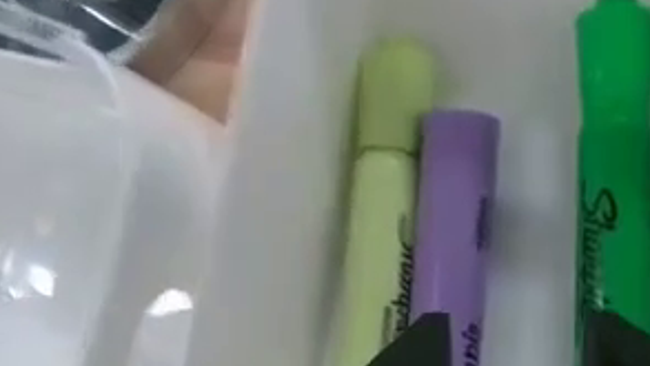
Which is nearest the camera out of the spot at (311, 307) and the spot at (76, 318)?
spot at (311, 307)
Is the spot at (189, 282) at less than 9 cm from the camera?
nope
how far away is the spot at (251, 47) from the camera in this shot
[cm]
14.5
Give me the range from the camera to the spot at (584, 56). [cm]
15.7
What distance is the spot at (553, 305) from the camera at, in cm?
16.4
Estimate depth: the spot at (376, 127). [cm]
17.2
Roughly how far is the spot at (553, 305) from the spot at (311, 307) in the actual scene, in cm?
5.9
